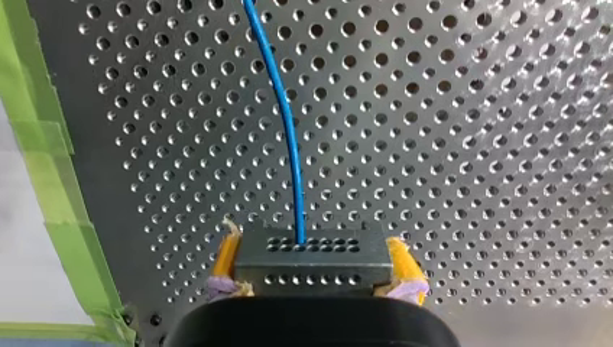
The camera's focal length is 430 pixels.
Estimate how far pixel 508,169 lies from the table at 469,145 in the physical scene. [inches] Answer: 1.3
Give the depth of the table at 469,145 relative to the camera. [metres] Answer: 0.304
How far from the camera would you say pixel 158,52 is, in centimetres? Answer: 28.7
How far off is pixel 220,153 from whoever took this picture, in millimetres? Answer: 322
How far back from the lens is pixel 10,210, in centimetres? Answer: 36.8
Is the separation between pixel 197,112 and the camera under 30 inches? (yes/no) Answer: Yes.
